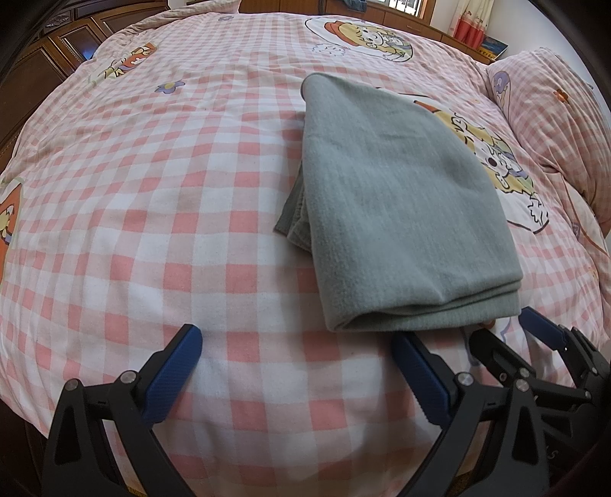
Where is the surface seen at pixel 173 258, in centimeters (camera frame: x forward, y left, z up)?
(11.7, 6.7, 0.2)

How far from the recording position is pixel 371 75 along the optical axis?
0.957 ft

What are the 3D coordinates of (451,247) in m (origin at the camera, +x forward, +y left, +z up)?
(0.103, -0.082, 0.007)

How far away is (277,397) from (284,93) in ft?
0.977

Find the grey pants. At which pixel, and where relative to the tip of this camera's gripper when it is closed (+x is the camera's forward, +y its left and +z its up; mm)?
(397, 207), offset (-20, -53, 63)

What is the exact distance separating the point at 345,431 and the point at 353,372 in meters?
0.029

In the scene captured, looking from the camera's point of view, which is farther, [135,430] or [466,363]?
[466,363]

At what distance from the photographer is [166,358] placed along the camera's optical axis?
0.075m

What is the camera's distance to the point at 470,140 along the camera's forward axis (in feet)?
0.774

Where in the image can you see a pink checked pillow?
(554,115)

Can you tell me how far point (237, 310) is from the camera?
107 millimetres

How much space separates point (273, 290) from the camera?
113 millimetres

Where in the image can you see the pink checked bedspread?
(183, 214)

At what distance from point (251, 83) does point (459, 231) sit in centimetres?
30.1

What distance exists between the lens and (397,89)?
0.276 metres

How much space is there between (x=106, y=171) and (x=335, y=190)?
204 millimetres

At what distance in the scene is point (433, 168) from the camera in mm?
133

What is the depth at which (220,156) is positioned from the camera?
157 mm

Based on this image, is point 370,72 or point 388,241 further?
point 370,72
